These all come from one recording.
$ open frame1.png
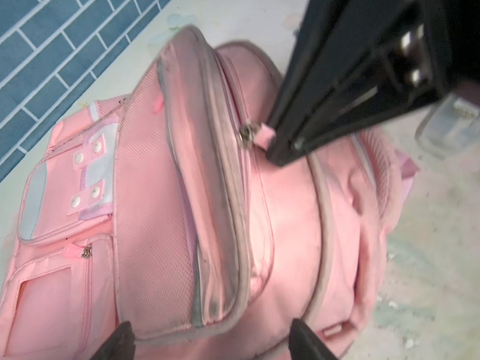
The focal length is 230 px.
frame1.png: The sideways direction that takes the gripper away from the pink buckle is right.
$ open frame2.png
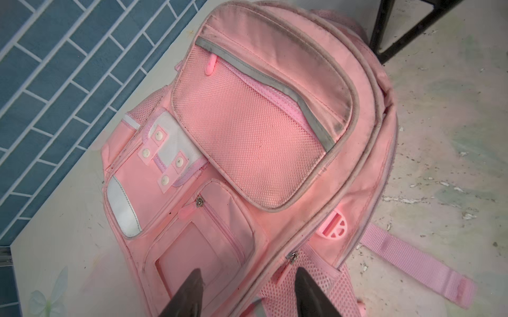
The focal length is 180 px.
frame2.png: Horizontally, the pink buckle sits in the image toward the right.
